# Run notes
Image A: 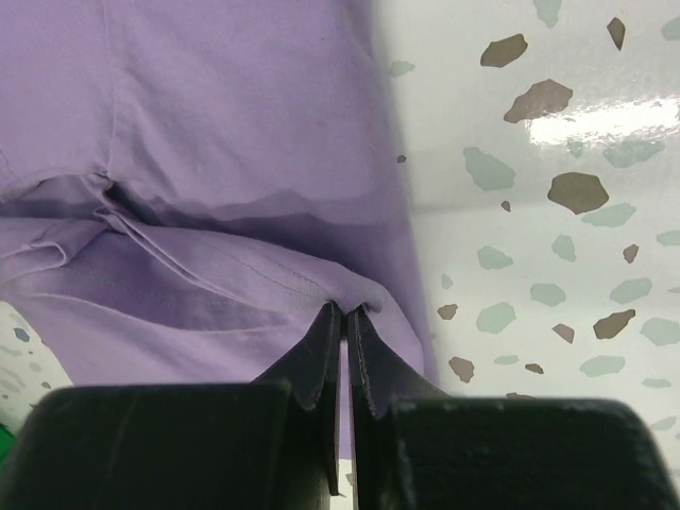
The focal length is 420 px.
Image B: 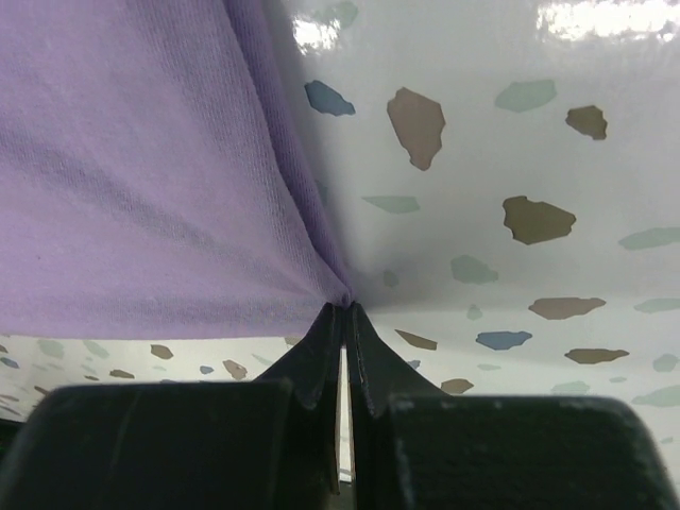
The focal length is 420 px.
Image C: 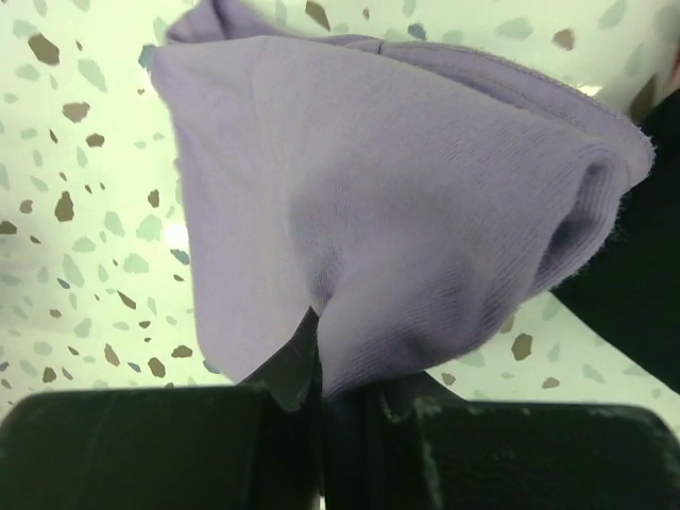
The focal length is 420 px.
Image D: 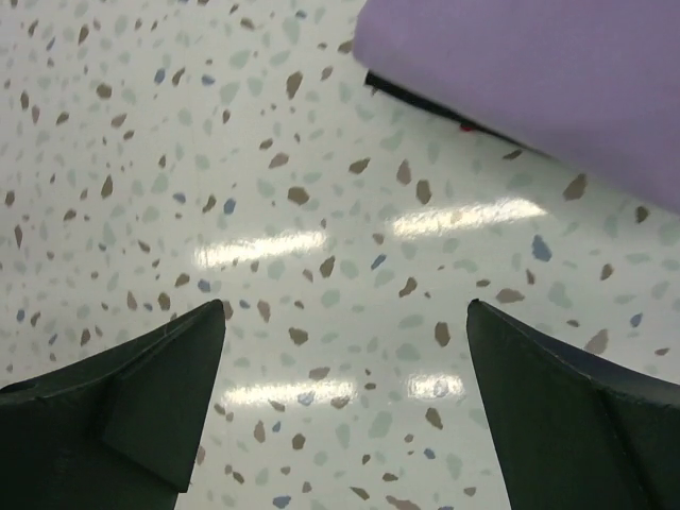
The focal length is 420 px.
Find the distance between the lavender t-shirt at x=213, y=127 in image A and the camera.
15.7 centimeters or so.
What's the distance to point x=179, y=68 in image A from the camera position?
Roughly 14.6 centimeters from the viewpoint.
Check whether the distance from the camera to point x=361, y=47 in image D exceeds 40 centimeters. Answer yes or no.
no
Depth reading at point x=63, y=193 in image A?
19.6 centimeters or so.
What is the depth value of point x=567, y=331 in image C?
The camera is 26.6 centimeters from point x=567, y=331 in image C.
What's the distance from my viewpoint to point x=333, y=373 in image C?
I'd estimate 8.4 centimeters.
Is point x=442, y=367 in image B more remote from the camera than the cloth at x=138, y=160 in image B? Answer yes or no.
yes
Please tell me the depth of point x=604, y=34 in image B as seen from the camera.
I'd say 7.6 centimeters.
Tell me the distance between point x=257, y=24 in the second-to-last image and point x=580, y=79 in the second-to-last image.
The distance is about 17.4 centimeters.
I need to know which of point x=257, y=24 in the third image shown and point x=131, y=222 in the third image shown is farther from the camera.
My answer is point x=131, y=222 in the third image shown.
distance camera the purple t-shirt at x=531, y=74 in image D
That's 23.3 centimeters.
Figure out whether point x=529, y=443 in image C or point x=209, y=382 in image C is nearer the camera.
Looks like point x=529, y=443 in image C.
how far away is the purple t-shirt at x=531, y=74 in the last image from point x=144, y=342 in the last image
approx 23.7 centimeters
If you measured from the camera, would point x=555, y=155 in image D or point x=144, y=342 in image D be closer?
Point x=144, y=342 in image D is the nearer one.
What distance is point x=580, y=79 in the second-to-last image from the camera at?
Depth: 21.5 centimeters.
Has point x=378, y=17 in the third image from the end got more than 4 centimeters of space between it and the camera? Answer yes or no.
yes
